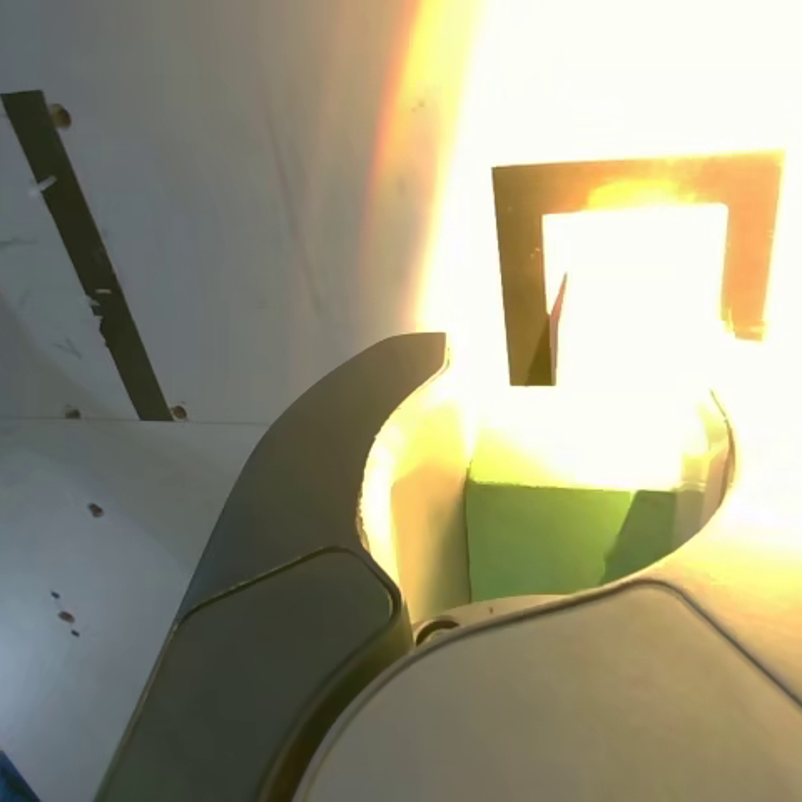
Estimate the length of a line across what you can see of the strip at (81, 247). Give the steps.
Real span ≈ 14.9 cm
Edge pixels: (19, 93), (152, 420)
Span in the image = √((152 − 19)² + (420 − 93)²) = 353 px
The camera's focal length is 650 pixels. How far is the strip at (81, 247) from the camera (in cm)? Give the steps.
Depth = focal length × real span ÷ span in the image = 650 × 14.9 ÷ 353 = 27.4 cm
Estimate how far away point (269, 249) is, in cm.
26.3
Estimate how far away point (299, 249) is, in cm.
26.0
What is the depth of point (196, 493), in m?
0.346
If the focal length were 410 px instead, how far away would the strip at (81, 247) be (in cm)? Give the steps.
Depth = focal length × real span ÷ span in the image = 410 × 14.9 ÷ 353 = 17.3 cm
